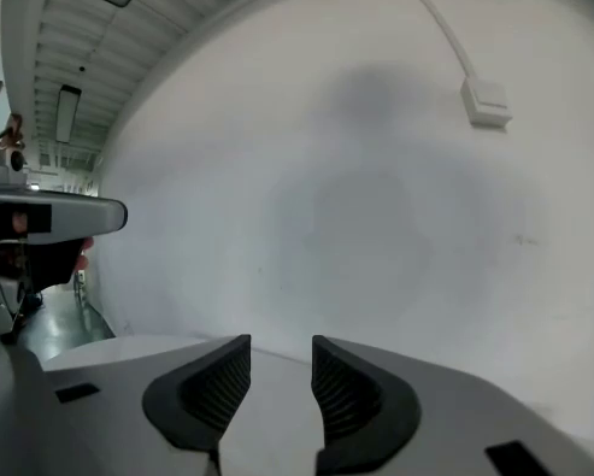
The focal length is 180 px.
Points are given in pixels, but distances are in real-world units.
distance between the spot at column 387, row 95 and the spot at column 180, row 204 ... 32.0 in.
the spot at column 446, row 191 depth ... 13.0 in.
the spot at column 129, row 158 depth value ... 41.7 in.
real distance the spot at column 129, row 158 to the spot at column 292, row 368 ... 69.6 in.
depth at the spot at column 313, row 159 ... 17.7 in.
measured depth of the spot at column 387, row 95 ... 14.7 in.
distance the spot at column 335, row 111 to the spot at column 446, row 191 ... 12.9 in.
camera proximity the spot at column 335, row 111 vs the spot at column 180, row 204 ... The spot at column 335, row 111.
